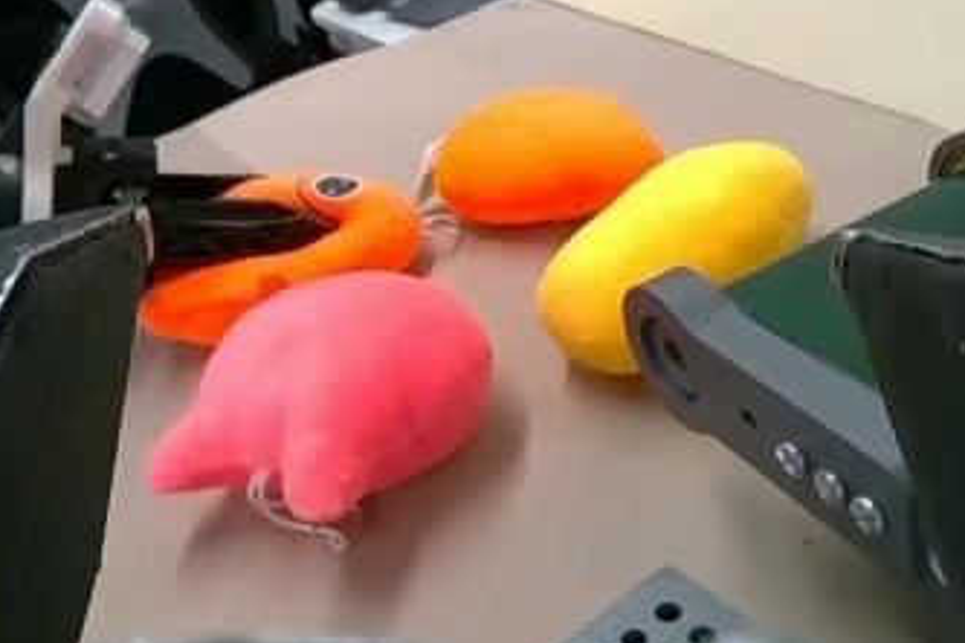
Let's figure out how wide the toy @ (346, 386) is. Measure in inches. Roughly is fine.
I'd put it at 3 inches.
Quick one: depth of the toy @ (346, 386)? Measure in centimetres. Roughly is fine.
Maybe 31 centimetres.
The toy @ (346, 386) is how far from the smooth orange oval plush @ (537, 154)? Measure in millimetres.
It comes to 161 millimetres.
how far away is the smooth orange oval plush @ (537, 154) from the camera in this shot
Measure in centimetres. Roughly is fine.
Estimated at 44 centimetres.
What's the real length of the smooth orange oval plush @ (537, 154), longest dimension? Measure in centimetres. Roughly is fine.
9 centimetres, roughly.
